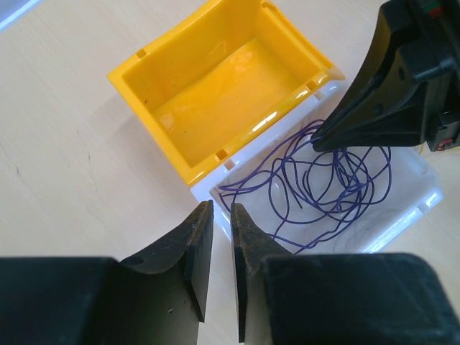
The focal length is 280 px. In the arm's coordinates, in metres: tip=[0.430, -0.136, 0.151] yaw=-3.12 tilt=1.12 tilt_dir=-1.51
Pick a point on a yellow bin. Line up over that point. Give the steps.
Yellow bin: at (219, 78)
Going straight down, the gripper lands at: (236, 223)
Error right in the picture ≈ -0.017 m
Error up in the picture ≈ 0.153 m
Picture right, in the arm's axes = (cos(yaw), sin(yaw)) = (cos(-3.12), sin(-3.12)) = (-1.000, -0.022)
Picture up, in the arm's axes = (-sin(yaw), cos(yaw)) = (0.022, -1.000)
Move = error right × picture right + error up × picture up = -0.017 × (-1.000, -0.022) + 0.153 × (0.022, -1.000) = (0.020, -0.153) m
Target = tip + move = (0.430, -0.136) + (0.020, -0.153) = (0.450, -0.289) m
Length of the move = √(0.020² + (-0.153)²) = 0.154 m
Lined up already (within 0.02 m)? 0.154 ≥ 0.02, so no
